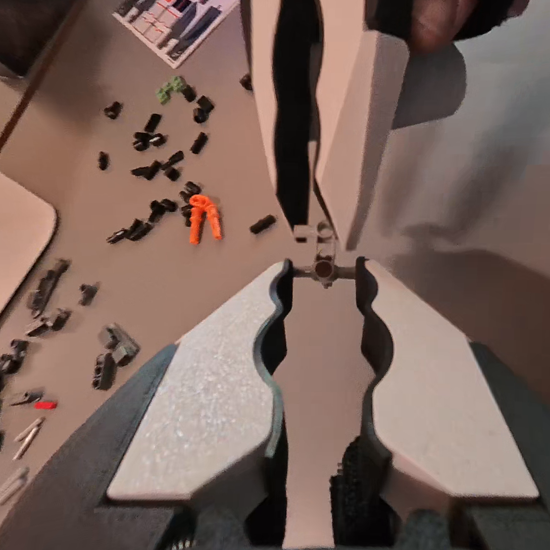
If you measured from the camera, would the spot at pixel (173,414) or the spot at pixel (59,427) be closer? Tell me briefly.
Going with the spot at pixel (173,414).
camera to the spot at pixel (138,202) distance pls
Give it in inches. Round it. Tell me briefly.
Depth: 12 inches.
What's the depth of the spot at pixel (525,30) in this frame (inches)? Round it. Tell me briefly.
Depth: 8 inches.
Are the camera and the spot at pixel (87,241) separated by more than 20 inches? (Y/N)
N
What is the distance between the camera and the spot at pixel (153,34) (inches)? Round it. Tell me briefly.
Around 16 inches.
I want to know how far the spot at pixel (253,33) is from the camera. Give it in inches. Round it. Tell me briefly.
Around 6 inches.
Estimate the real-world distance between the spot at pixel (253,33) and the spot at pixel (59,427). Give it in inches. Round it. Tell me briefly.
They're about 10 inches apart.
